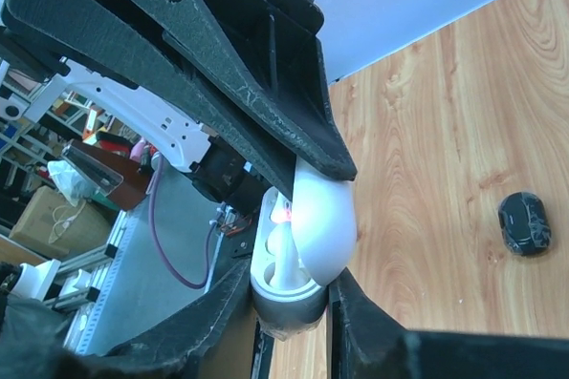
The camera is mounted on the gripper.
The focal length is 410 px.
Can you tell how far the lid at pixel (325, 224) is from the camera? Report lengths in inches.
4.4 inches
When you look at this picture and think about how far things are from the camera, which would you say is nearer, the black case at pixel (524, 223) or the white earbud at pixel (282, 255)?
the white earbud
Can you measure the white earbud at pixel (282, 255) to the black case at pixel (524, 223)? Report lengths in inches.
12.8 inches
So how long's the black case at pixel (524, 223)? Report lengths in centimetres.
6.3 centimetres
